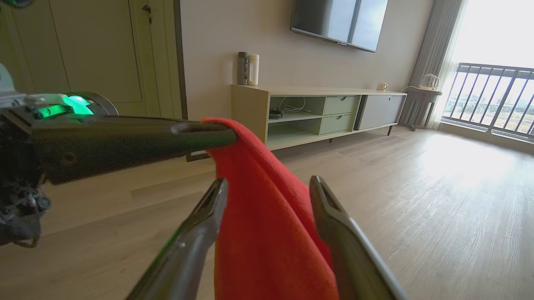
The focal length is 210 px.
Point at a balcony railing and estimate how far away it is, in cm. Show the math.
Pixel: (492, 90)
Edge pixels: (487, 131), (493, 65)
Span in pixels = √((493 − 487)² + (131 − 65)²) = 66 px
Physical span ≈ 90.3 cm
Depth = focal length × physical span ÷ span in pixels = 210 × 90.3 ÷ 66 = 287.3 cm
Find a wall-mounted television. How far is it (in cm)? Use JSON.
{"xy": [340, 21], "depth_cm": 178.4}
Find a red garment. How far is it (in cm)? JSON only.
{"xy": [271, 198], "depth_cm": 10.9}
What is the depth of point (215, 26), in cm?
129.7
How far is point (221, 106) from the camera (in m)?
1.497
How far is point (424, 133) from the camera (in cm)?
281.3
